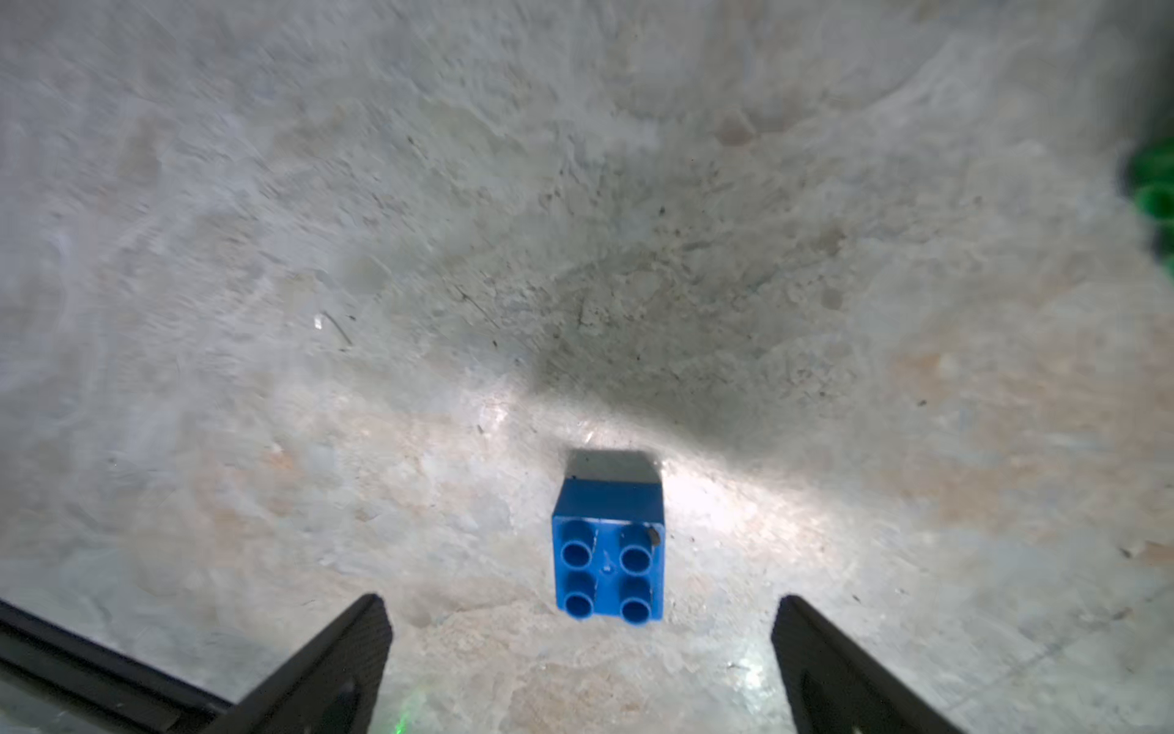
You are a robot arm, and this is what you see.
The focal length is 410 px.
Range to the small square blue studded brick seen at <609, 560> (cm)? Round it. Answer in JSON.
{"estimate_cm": 11}
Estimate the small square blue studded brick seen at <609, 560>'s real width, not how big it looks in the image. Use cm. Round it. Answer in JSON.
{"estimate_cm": 3}
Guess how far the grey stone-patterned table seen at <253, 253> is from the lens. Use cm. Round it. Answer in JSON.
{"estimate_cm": 13}
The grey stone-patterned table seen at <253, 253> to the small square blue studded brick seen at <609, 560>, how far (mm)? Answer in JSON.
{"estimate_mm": 138}
